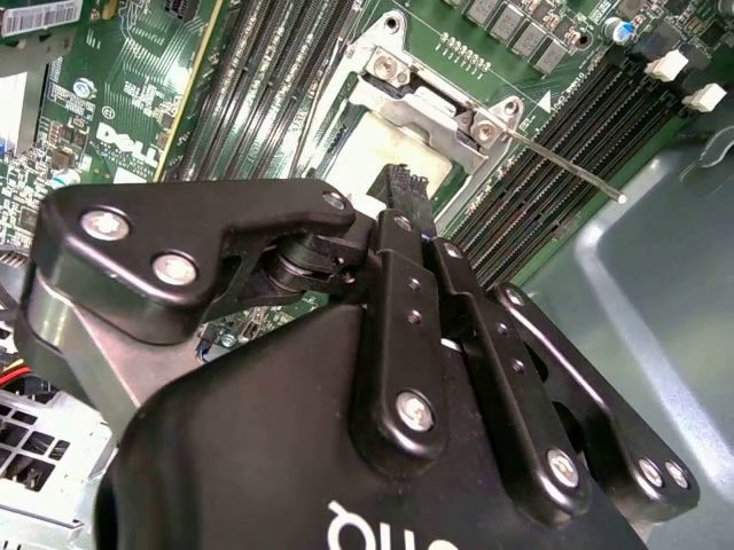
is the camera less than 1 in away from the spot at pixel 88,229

no

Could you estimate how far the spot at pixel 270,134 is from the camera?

Roughly 7.5 in.

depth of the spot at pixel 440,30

Maybe 6.6 in.

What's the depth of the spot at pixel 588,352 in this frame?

7.0 in from the camera.

